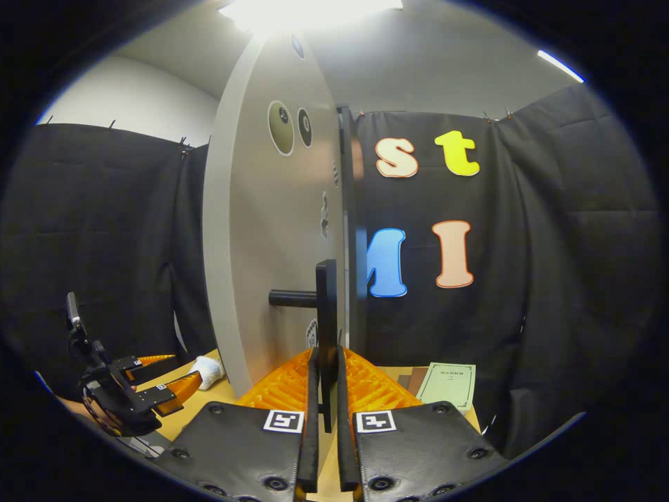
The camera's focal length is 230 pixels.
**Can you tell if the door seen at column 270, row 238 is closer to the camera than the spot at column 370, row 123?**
Yes.

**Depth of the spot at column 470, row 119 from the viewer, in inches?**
Around 28.4 inches.

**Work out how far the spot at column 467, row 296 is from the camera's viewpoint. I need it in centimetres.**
Around 72.2 centimetres.

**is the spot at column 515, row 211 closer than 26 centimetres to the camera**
No.

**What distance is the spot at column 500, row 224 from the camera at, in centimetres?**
Around 67.8 centimetres.

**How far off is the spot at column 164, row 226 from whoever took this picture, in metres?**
Around 0.970 metres.

